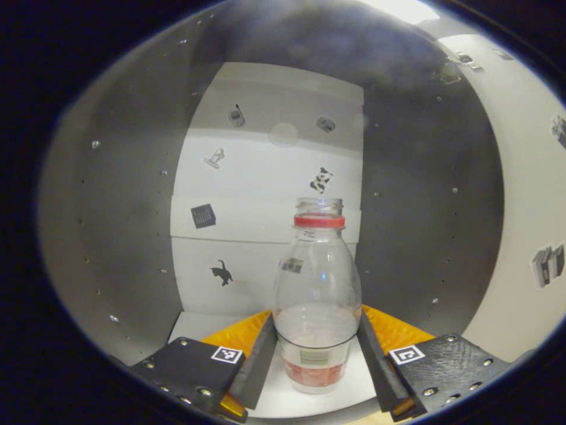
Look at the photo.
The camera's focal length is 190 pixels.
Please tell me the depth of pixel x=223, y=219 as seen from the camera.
~30.7 cm
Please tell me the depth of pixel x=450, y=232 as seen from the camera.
~15.6 cm
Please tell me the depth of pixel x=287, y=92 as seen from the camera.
~33.0 cm
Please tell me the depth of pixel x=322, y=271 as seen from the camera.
~9.4 cm
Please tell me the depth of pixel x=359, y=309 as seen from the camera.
~9.6 cm
